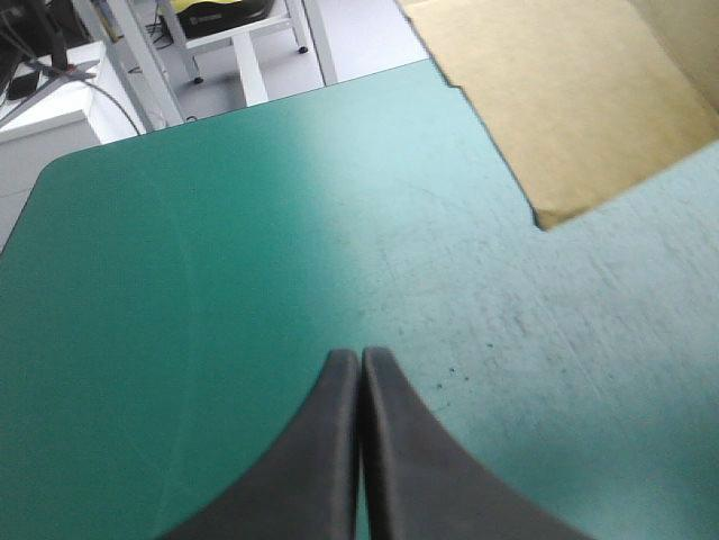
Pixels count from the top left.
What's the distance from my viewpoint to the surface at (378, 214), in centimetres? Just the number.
46
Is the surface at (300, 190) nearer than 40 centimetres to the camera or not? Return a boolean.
false
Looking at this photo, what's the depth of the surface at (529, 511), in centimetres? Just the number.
6
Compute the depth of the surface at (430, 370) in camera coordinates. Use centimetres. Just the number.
34
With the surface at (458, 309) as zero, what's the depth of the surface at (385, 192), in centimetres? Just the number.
10
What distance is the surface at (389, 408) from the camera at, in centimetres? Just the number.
9
